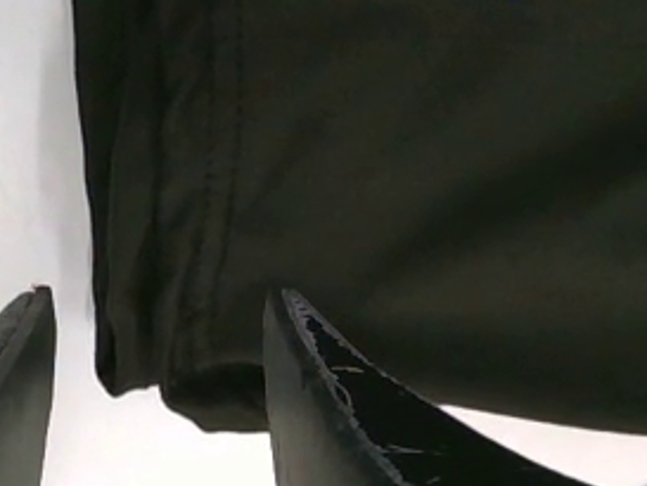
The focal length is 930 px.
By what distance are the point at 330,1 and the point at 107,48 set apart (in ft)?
0.169

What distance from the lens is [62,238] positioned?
9.41 inches

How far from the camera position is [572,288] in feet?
0.736

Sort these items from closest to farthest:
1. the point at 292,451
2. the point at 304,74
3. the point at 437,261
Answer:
the point at 292,451, the point at 304,74, the point at 437,261

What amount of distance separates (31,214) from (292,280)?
0.234ft

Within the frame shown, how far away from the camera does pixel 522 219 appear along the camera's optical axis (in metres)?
0.217

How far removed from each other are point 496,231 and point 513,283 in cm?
1.4

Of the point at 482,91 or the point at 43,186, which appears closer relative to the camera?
the point at 482,91

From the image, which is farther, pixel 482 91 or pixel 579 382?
pixel 579 382

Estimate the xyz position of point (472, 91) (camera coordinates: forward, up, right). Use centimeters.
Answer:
(20.3, 3.2, 3.1)

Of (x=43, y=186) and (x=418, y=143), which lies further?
(x=43, y=186)

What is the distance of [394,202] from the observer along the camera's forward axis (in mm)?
216

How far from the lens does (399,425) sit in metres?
0.095

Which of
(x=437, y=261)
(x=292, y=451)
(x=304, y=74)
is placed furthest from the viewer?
(x=437, y=261)

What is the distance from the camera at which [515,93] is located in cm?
20.3

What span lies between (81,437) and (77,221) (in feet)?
0.245

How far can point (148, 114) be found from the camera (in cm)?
20.5

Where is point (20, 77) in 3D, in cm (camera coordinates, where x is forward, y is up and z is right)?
(21.7, 4.1, -7.4)

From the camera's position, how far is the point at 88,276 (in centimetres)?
24.4

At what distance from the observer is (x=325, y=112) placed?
0.674ft

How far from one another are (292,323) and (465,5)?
92 millimetres

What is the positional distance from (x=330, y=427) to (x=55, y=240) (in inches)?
6.33

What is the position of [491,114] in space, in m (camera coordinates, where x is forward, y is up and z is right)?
(0.206, 0.028, 0.035)
